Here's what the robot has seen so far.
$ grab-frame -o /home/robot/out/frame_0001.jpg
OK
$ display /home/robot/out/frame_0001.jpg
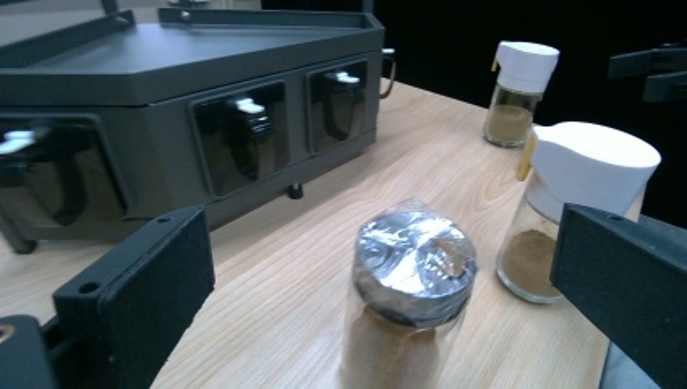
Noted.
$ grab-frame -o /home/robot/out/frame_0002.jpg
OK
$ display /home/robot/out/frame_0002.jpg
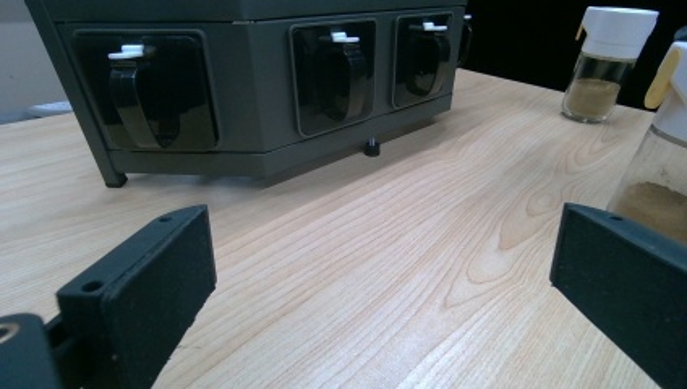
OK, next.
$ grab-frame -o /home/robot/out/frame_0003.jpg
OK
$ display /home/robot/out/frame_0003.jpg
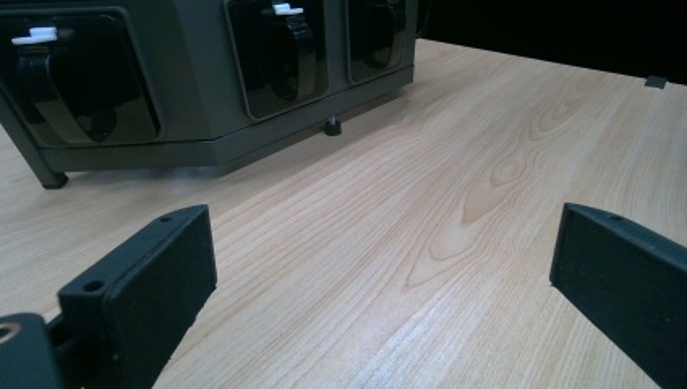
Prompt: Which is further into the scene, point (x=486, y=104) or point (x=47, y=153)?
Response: Point (x=486, y=104) is farther.

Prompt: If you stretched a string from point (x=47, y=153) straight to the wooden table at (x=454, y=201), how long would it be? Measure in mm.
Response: About 280 millimetres, straight-line.

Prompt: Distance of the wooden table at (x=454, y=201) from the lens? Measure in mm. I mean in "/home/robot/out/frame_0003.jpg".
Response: Maybe 243 millimetres.

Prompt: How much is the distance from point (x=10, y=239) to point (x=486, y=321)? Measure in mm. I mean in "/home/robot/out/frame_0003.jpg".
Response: 276 millimetres

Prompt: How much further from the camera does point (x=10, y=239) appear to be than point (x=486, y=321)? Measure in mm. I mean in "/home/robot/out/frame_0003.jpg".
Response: Around 47 millimetres deeper.

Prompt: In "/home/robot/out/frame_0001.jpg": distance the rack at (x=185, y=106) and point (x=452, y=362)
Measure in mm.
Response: Somewhere around 233 millimetres.

